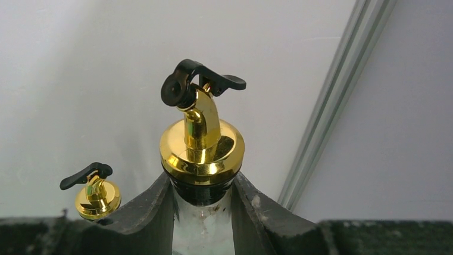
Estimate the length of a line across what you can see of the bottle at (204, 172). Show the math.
Real size ≈ 2.8 cm
Opposite edges: (167, 172), (236, 173)
Size in the image = sqrt((236 - 167)^2 + (173 - 172)^2) = 69 px
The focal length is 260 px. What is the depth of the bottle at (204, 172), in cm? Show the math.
Distance from the camera = focal length * real size / size in the image = 260 * 2.8 / 69 = 10.6 cm
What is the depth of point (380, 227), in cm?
3.4
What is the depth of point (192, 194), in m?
0.110
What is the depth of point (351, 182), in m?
0.431
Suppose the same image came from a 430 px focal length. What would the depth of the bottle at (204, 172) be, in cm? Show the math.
Distance from the camera = focal length * real size / size in the image = 430 * 2.8 / 69 = 17.4 cm
